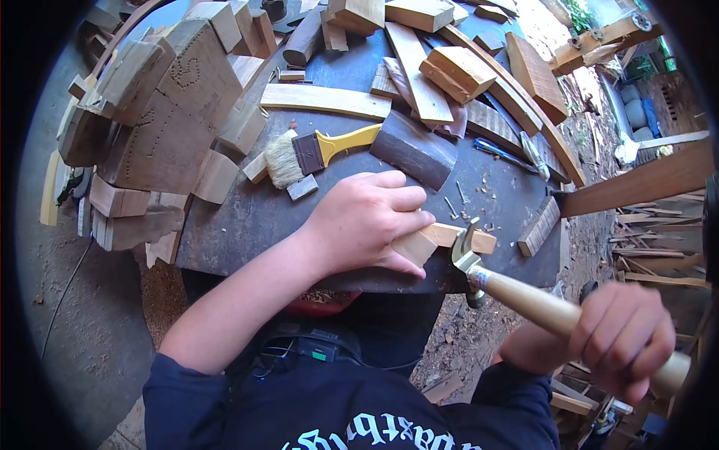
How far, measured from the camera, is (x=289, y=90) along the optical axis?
236 millimetres

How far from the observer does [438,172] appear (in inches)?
10.17

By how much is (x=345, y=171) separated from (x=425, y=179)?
0.313 feet

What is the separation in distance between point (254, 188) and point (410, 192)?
17.3cm

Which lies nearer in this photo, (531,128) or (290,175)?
(290,175)

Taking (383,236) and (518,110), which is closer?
(383,236)

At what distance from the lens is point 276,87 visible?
23.3 cm

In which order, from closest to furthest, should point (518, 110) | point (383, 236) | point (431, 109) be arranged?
point (383, 236)
point (431, 109)
point (518, 110)

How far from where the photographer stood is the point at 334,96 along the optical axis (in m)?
0.247

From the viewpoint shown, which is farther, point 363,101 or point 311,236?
point 363,101

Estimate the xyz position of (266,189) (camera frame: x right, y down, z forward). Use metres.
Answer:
(-0.119, -0.047, 0.243)

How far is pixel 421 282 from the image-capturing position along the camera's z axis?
276 mm

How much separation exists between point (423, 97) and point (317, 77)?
0.461 ft

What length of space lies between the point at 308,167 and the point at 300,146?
0.027 m

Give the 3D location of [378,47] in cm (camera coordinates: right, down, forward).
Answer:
(1.2, -27.2, 26.6)

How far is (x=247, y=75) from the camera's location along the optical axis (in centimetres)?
22.3

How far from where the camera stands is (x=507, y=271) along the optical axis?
29.8 centimetres

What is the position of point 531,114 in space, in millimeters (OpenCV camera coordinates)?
(256, -183, 264)

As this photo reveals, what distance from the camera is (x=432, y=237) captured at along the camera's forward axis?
0.823ft

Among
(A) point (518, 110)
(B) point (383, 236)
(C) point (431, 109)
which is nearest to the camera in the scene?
(B) point (383, 236)

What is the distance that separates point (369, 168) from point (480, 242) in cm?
16.3

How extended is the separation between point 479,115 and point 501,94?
70mm

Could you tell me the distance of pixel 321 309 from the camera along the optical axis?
0.493m
